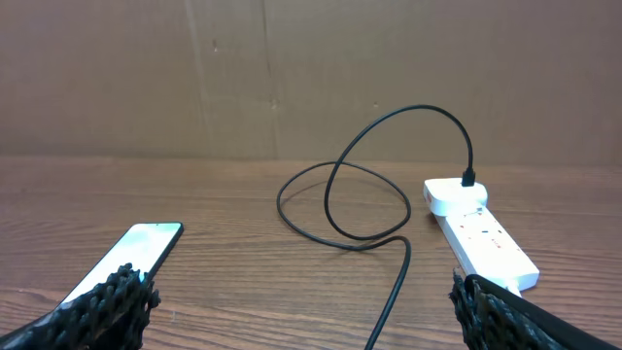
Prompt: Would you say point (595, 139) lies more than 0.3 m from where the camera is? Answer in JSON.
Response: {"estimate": true}

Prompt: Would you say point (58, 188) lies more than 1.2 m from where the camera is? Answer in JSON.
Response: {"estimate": false}

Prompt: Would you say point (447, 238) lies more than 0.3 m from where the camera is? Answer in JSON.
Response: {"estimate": true}

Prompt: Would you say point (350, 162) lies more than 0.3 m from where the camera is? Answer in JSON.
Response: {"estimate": true}

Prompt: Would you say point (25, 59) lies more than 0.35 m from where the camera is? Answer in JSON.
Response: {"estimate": true}

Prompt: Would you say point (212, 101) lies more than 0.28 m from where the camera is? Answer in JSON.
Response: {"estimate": true}

